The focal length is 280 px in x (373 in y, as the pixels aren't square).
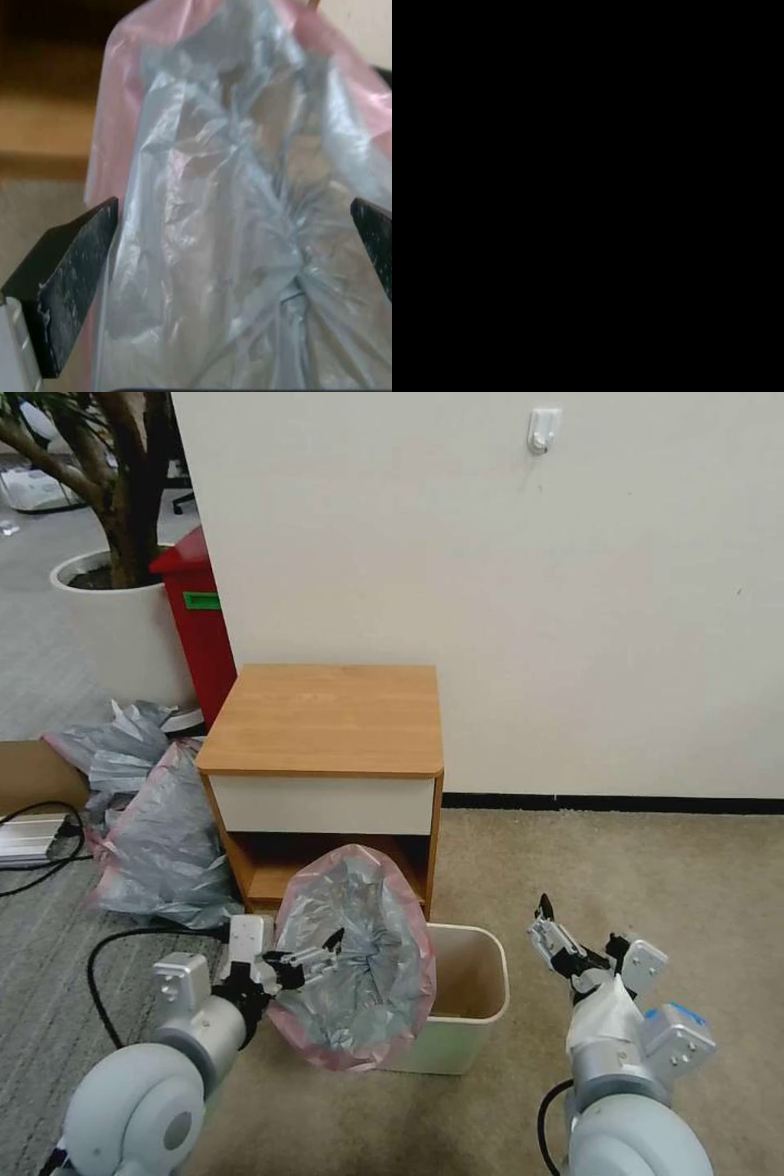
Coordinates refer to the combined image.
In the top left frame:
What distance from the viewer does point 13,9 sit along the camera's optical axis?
1.596 ft

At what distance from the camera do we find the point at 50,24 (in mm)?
515

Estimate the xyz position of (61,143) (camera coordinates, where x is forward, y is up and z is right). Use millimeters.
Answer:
(416, 57, -193)

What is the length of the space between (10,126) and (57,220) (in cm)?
11.5

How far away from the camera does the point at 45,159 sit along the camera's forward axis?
0.412 metres

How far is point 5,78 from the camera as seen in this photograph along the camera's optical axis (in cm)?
43.5

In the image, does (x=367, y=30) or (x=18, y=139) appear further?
(x=367, y=30)

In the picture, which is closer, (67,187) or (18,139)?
(18,139)

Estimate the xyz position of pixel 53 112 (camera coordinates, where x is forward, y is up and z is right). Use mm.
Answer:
(433, 94, -213)

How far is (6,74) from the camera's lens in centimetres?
43.9

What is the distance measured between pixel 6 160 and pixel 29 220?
0.070 m

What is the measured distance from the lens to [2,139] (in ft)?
1.282

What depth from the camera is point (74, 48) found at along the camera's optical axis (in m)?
0.504

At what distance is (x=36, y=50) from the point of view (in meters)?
0.478

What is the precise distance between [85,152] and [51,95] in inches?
3.66

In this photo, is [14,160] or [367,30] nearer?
[14,160]

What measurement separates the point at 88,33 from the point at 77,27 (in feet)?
0.071
